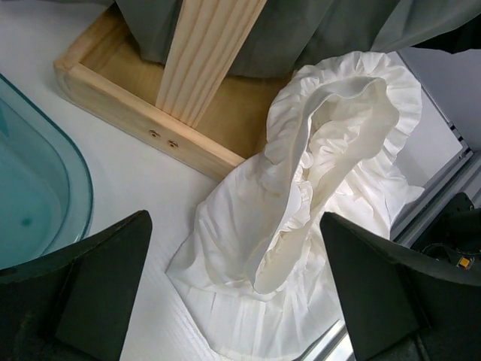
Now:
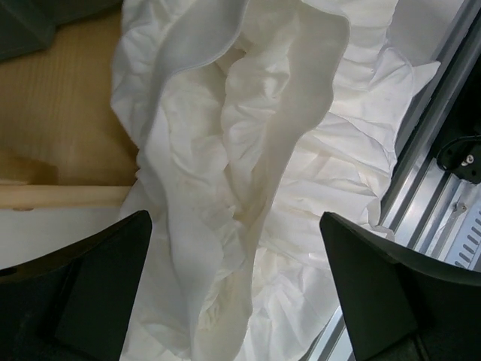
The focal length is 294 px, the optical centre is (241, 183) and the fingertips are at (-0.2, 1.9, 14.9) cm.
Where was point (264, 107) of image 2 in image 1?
[339, 146]
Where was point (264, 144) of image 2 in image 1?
[334, 164]
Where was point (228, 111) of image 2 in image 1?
[319, 141]
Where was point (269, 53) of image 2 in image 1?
[353, 119]
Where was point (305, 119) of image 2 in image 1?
[362, 156]
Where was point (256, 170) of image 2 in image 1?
[322, 179]
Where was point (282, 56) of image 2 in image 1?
[358, 123]
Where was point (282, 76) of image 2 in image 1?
[354, 134]
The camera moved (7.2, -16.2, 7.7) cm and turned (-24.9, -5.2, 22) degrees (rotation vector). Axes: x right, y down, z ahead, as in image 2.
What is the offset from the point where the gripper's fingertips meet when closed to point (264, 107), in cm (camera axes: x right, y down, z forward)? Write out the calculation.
In image 1: (339, 146)
Lens distortion: small
With the camera's turn undone = (339, 146) rotated by (24.9, 5.2, -22) degrees = (338, -55)
Disparity in y = -55 - 107 = -162 px
Pixels from centre = -55 - 183 = -238 px
Depth = (focal length * move down - pixels from centre * move ahead) / disparity = (294 * (-16.2) - (-238) * 7.7) / (-162) = (-4762.8 - (-1832.6)) / (-162) = -2930.2 / (-162) = 18.1 cm
Right of the camera = (x - centre x) * depth / focal length = (264 - 241) * 18.1 / 294 = 1.4 cm
Down from the camera = (y - centre y) * depth / focal length = (107 - 183) * 18.1 / 294 = -4.7 cm
Offset = (right, down, depth) - fingertips = (1.4, -4.7, 18.1) - (-0.2, 1.9, 14.9) = (1.6, -6.6, 3.2) cm
Between the fingers? no
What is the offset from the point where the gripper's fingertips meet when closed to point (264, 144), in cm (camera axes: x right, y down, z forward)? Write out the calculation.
In image 1: (334, 164)
Lens distortion: small
With the camera's turn undone = (334, 164) rotated by (24.9, 5.2, -22) degrees = (338, -27)
Disparity in y = -27 - 144 = -171 px
Pixels from centre = -27 - 183 = -210 px
Depth = (focal length * move down - pixels from centre * move ahead) / disparity = (294 * (-16.2) - (-210) * 7.7) / (-171) = (-4762.8 - (-1617)) / (-171) = -3145.8 / (-171) = 18.4 cm
Right of the camera = (x - centre x) * depth / focal length = (264 - 241) * 18.4 / 294 = 1.4 cm
Down from the camera = (y - centre y) * depth / focal length = (144 - 183) * 18.4 / 294 = -2.4 cm
Offset = (right, down, depth) - fingertips = (1.4, -2.4, 18.4) - (-0.2, 1.9, 14.9) = (1.6, -4.3, 3.5) cm
Between the fingers? no
